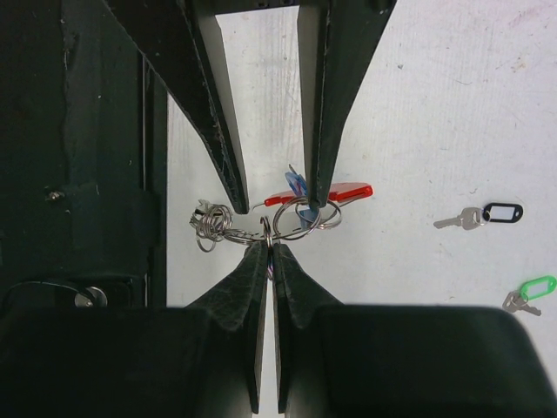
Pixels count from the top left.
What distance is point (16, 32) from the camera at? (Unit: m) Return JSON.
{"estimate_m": 0.291}
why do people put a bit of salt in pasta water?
it seasons the pasta as it cooks so it tastes less bland.
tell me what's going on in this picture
a dark gripper is reaching down over a pale, slightly marked surface, with a bunch of metal rings and a red item around its jaws. a couple of sets of keys with colored tags lie off to the right, and a dark green metal-looking object fills the left side.
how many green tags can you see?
there is one green tag, over on the right side.
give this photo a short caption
gripper reaching for a bunch of rings
